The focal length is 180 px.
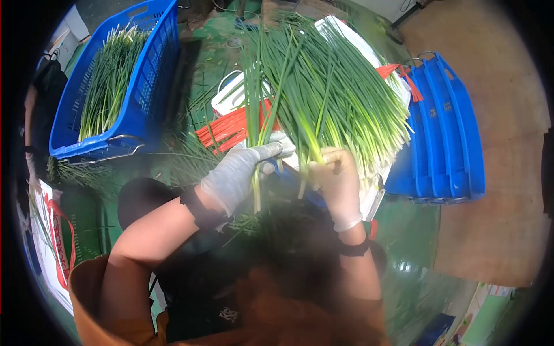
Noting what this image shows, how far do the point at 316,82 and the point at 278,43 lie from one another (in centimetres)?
15.3

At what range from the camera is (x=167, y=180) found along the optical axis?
0.60m

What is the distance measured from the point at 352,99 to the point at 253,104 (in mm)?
245

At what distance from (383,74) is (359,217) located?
566 mm

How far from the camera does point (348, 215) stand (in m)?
0.25

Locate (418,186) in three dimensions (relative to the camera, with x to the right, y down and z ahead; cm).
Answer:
(51.0, 4.7, 55.0)

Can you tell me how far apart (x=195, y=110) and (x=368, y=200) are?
0.74m

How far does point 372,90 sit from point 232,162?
47.4 centimetres

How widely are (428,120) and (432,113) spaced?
0.119ft

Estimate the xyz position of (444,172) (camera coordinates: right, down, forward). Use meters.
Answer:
(0.548, -0.004, 0.436)

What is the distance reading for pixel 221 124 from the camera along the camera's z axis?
31.7 cm

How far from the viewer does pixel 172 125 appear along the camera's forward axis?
591 millimetres

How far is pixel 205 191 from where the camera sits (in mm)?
215

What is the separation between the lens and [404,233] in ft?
2.90

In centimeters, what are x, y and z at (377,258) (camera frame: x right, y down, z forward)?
(18.6, 17.2, 29.9)

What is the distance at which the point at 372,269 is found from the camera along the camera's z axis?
246 millimetres

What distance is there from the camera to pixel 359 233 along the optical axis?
0.25m

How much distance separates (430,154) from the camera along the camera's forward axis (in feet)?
1.64
